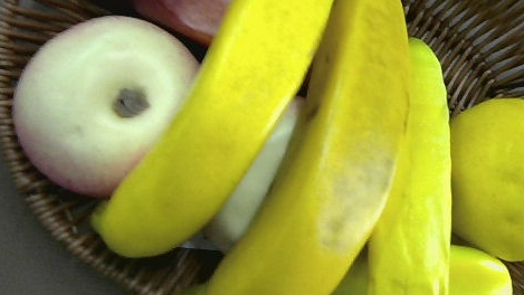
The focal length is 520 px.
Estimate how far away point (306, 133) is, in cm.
19.7
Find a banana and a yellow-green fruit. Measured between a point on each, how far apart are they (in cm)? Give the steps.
Banana: pixel (262, 51), depth ≈ 18.9 cm
Yellow-green fruit: pixel (517, 197), depth ≈ 22.2 cm
Gap across the image ≈ 12.1 cm
Depth gap = 22.2 - 18.9 = 3.3 cm
Straight-line distance = √(gap across the image² + depth gap²) = √(12.1² + 3.3²) = 12.5 cm
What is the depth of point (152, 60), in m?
0.218
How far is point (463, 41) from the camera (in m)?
0.291
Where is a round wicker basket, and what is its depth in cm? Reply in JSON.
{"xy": [502, 43], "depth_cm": 28.2}
